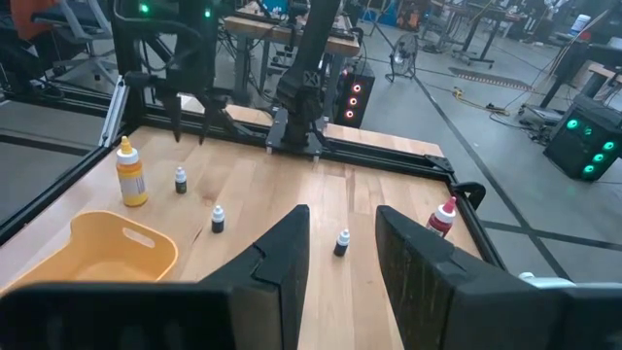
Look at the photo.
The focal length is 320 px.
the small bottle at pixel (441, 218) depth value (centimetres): 48.8
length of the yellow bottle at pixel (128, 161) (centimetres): 11.1
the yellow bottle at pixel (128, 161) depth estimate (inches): 18.2
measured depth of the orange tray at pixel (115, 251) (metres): 0.405
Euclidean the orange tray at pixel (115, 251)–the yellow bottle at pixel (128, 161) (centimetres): 13.1
